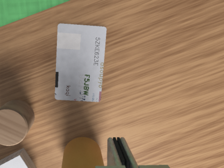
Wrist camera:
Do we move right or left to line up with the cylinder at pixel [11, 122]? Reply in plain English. For the cylinder at pixel [11, 122], it's left.
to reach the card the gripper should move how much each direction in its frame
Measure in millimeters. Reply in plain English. About 24 mm left, 53 mm up and 102 mm forward.
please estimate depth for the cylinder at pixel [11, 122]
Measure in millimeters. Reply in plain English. 197 mm.
